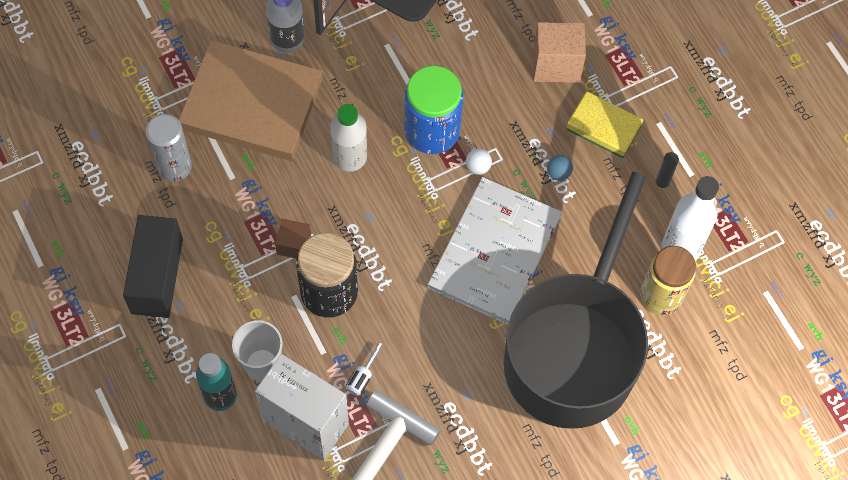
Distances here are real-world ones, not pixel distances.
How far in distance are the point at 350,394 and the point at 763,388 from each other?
1.989 feet

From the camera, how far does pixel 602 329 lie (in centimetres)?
244.5

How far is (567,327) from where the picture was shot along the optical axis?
244.5cm

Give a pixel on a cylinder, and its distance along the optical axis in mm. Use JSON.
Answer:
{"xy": [667, 169], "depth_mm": 2476}

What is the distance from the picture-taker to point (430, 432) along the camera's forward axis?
235.8 centimetres

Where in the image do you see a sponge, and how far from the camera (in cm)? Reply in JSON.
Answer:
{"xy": [604, 124], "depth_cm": 254.9}

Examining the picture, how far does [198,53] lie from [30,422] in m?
0.641

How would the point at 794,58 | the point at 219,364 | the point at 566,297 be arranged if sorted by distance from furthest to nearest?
1. the point at 794,58
2. the point at 566,297
3. the point at 219,364

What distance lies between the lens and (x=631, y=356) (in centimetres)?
243.0

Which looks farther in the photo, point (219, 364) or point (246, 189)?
point (246, 189)

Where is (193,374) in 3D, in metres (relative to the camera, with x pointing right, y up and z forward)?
(-0.337, -0.197, 2.411)

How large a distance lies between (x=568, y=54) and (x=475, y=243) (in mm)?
326

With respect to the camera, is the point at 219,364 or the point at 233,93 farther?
the point at 233,93

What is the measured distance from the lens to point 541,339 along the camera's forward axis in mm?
2437

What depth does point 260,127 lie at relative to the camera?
253.3cm

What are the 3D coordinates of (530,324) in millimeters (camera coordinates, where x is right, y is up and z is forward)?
(158, -125, 2446)

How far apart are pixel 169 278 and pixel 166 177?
18.5 cm

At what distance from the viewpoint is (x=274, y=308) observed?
2452mm

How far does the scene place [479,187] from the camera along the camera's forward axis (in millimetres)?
2513
